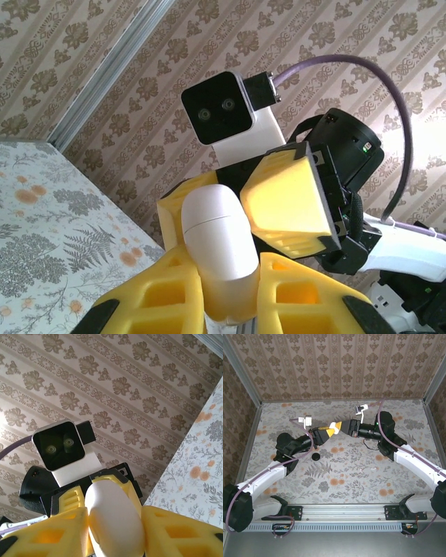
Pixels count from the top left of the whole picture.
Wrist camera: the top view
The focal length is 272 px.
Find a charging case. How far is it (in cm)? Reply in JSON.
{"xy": [219, 236], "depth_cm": 7.6}
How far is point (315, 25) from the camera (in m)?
0.703
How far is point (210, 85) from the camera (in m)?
0.180
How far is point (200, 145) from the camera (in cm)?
75.9
